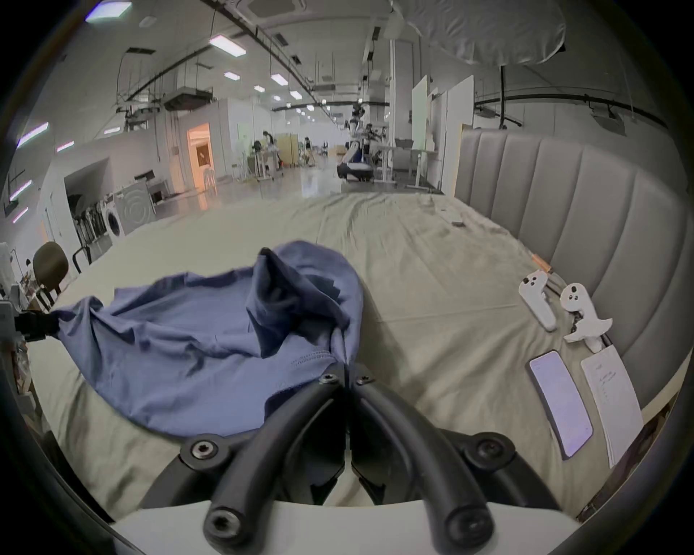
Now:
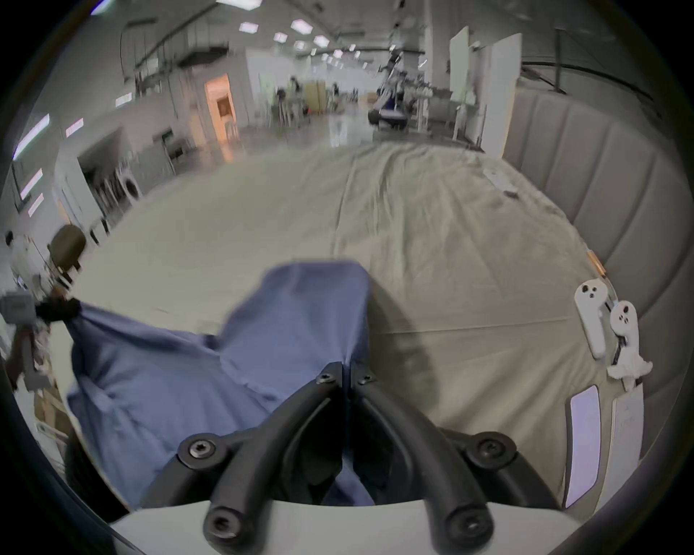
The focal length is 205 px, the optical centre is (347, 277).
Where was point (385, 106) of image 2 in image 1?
[353, 159]
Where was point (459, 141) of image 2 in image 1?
[422, 187]
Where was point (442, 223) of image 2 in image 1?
[397, 251]
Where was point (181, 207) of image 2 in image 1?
[172, 243]
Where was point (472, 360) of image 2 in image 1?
[427, 337]
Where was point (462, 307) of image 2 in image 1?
[415, 304]
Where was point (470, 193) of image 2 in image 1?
[421, 227]
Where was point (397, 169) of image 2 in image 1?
[361, 214]
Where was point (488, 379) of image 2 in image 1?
[443, 350]
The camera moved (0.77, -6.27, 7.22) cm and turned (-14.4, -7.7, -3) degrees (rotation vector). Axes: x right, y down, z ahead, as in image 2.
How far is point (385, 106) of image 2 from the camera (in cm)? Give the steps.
Same point in image 1: (353, 159)
Lens distortion: too large to triangulate
Depth by eye: about 284.1 cm
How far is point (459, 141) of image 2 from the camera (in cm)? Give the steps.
Same point in image 1: (422, 187)
Lens distortion: too large to triangulate
Depth by eye: about 261.9 cm
